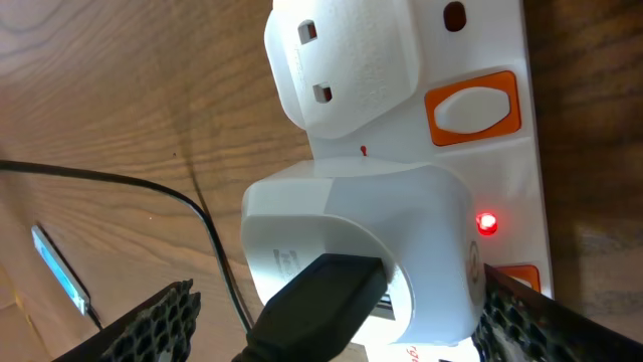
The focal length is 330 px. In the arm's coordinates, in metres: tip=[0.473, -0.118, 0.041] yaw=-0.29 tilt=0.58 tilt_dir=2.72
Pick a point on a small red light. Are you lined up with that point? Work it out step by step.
Small red light: pixel (485, 219)
Spot straight below the gripper: (390, 224)
Gap right in the image ≈ 0.037 m
Gap up in the image ≈ 0.024 m
Image right, in the arm's axes = (cos(yaw), sin(yaw)) = (cos(-0.29), sin(-0.29)) = (0.958, -0.286)
Image up, in the arm's axes = (-sin(yaw), cos(yaw)) = (0.286, 0.958)
Move = gap right × image right + gap up × image up = 0.037 × (0.958, -0.286) + 0.024 × (0.286, 0.958) = (0.042, 0.012) m
Target = tip + move = (0.473, -0.118) + (0.042, 0.012) = (0.515, -0.106) m
Distance to move = √(0.042² + 0.012²) = 0.044 m
Lined up (within 0.02 m)? 0.044 ≥ 0.02, so no
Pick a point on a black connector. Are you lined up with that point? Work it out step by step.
Black connector: pixel (313, 316)
Spot straight below the gripper: (390, 224)
Gap right in the image ≈ 0.017 m (measured parallel to the ground, though from here the point appears left of the landing spot)
Gap up in the image ≈ 0.024 m (measured parallel to the ground, though from here the point appears below the landing spot)
Image right, in the arm's axes = (cos(yaw), sin(yaw)) = (cos(-0.29), sin(-0.29)) = (0.958, -0.286)
Image up, in the arm's axes = (-sin(yaw), cos(yaw)) = (0.286, 0.958)
Move = gap right × image right + gap up × image up = 0.017 × (0.958, -0.286) + 0.024 × (0.286, 0.958) = (0.023, 0.018) m
Target = tip + move = (0.473, -0.118) + (0.023, 0.018) = (0.496, -0.100) m
Distance to move = √(0.023² + 0.018²) = 0.029 m
Lined up (within 0.02 m)? 0.029 ≥ 0.02, so no
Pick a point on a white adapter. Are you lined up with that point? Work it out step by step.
White adapter: pixel (416, 194)
Spot straight below the gripper: (390, 224)
Gap right in the image ≈ 0.024 m
Gap up in the image ≈ 0.038 m
Image right, in the arm's axes = (cos(yaw), sin(yaw)) = (cos(-0.29), sin(-0.29)) = (0.958, -0.286)
Image up, in the arm's axes = (-sin(yaw), cos(yaw)) = (0.286, 0.958)
Move = gap right × image right + gap up × image up = 0.024 × (0.958, -0.286) + 0.038 × (0.286, 0.958) = (0.034, 0.030) m
Target = tip + move = (0.473, -0.118) + (0.034, 0.030) = (0.507, -0.088) m
Distance to move = √(0.034² + 0.030²) = 0.045 m
Lined up (within 0.02 m)? 0.045 ≥ 0.02, so no
